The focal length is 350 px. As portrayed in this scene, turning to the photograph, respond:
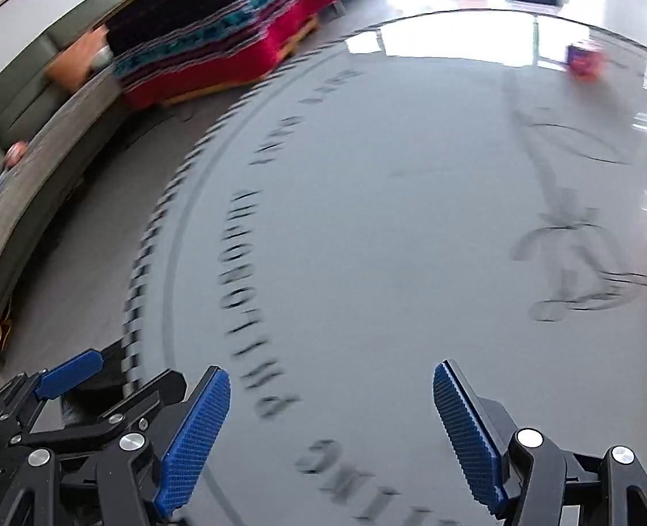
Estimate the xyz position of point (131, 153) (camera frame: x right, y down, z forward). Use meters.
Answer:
(-0.964, -0.560, 1.513)

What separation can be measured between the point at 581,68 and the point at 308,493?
0.459m

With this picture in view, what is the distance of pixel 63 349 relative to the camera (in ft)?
3.144

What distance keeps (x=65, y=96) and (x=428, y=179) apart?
2.235m

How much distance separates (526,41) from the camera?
327 mm

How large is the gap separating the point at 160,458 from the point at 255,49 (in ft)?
4.623

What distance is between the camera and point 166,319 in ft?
0.877

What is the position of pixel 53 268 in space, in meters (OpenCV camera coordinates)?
(-1.251, 0.007, 1.268)

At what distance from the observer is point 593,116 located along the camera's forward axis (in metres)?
0.233

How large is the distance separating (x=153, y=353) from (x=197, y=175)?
0.204 m

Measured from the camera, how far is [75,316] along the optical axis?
1019 mm

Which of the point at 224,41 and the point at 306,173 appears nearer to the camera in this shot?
the point at 306,173

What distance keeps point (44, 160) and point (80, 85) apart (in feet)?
2.266

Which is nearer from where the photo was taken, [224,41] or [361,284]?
[361,284]

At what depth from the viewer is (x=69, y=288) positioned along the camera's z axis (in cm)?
112.4

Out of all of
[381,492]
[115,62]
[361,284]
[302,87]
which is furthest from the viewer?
[115,62]

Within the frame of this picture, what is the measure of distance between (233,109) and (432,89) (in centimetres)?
25.7

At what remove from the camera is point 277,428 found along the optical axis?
192mm

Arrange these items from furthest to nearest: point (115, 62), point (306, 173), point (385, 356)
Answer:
point (115, 62) > point (306, 173) > point (385, 356)

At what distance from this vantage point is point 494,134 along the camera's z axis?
257mm

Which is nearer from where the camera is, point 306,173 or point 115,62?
point 306,173

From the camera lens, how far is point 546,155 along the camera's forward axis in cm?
22.9

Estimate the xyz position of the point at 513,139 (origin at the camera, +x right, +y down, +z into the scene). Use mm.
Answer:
(156, -105, 247)
